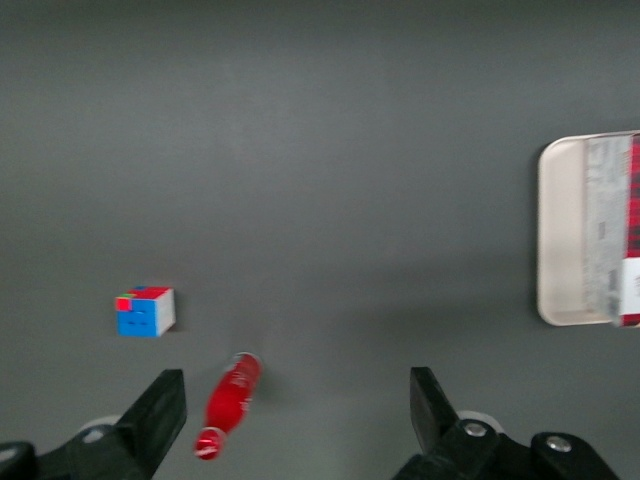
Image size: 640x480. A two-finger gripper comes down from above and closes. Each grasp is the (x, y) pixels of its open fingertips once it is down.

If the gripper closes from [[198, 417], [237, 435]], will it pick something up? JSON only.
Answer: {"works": true}

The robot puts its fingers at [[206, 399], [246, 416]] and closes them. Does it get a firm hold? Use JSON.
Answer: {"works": false, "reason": "misses"}

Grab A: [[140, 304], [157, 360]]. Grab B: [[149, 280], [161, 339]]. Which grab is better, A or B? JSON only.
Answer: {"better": "B", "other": "finger_hits_object"}

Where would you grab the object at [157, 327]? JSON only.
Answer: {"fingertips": [[134, 281], [157, 337]]}

